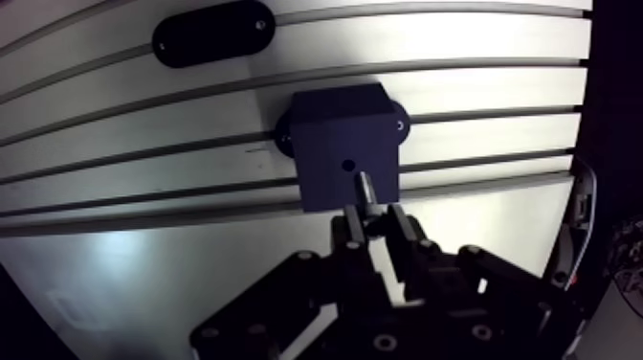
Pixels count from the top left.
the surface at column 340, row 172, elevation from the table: 69 mm.
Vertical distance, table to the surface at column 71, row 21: 0 mm.
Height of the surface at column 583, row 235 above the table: 22 mm.
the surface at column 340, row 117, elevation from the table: 64 mm.
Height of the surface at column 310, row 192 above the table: 69 mm.
